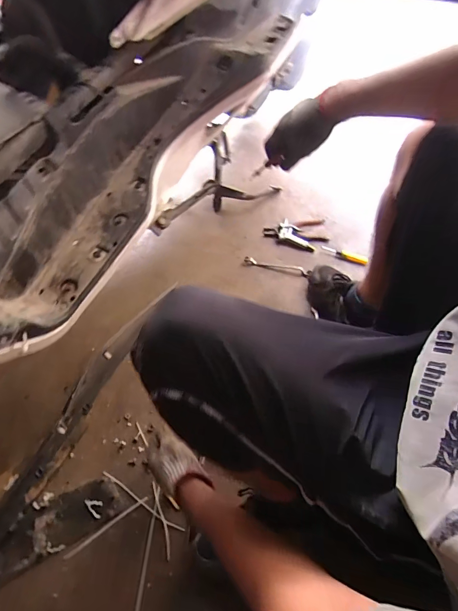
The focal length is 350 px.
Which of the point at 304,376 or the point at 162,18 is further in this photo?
the point at 162,18

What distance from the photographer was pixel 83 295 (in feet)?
1.926

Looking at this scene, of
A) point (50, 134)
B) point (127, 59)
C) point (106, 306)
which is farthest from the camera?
point (106, 306)

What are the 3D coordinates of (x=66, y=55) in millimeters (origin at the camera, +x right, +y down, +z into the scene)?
(-283, -435, 618)

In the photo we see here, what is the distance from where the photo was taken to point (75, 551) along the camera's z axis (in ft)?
2.038

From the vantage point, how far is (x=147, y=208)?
2.247 ft

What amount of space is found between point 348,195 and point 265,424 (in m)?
1.039

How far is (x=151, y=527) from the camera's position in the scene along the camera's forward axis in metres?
0.643

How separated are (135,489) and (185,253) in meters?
0.642

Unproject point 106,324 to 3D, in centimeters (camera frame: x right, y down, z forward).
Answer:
(-31.7, 4.8, 91.4)

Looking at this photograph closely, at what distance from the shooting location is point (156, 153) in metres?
0.750

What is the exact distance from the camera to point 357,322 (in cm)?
78.4

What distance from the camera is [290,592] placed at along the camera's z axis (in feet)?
1.111

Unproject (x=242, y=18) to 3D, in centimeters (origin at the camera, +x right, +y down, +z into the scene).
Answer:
(3.0, -65.8, 82.0)

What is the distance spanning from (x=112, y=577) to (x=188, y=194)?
44.64 inches

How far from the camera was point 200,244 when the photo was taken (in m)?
1.087

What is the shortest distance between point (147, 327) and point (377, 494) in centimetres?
28.7

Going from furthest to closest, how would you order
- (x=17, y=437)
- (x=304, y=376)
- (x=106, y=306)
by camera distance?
(x=106, y=306)
(x=17, y=437)
(x=304, y=376)

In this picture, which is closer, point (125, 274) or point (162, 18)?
point (162, 18)

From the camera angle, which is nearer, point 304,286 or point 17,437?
point 17,437

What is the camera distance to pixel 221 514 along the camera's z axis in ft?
1.444

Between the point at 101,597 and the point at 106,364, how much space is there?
40.3cm

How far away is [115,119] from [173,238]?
467 mm
